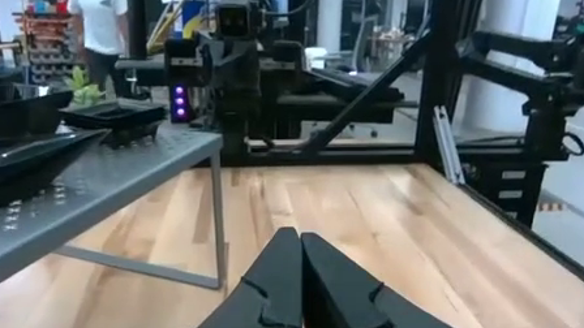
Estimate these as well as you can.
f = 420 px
How far off is the teardrop plates at pixel (3, 159) from whoever took this picture (millimeters)? Digits only. Answer: 231
the depth at the surface at (537, 176) (millimeters)? Digits only. Answer: 794
What is the Euclidean distance between the surface at (507, 284) and the teardrop plates at pixel (3, 159) (millimeters)? Digits only. Answer: 455
please estimate depth for the surface at (507, 284)
Use millimeters. Digits only. Answer: 439
